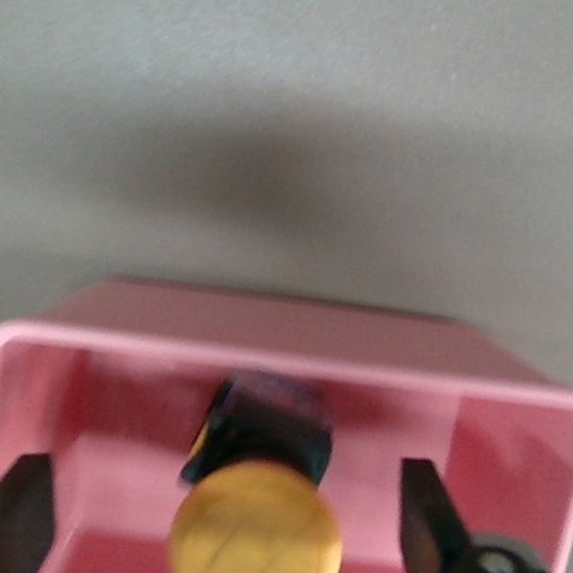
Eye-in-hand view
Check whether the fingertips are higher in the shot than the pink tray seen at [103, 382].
No
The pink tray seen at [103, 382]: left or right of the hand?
Left
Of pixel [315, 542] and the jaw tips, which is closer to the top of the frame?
The jaw tips
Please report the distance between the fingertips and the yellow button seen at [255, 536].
Approximately 0.019 m
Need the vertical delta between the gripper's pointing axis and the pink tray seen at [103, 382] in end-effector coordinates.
Up 0.004 m
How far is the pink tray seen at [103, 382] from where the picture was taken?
Approximately 0.225 m
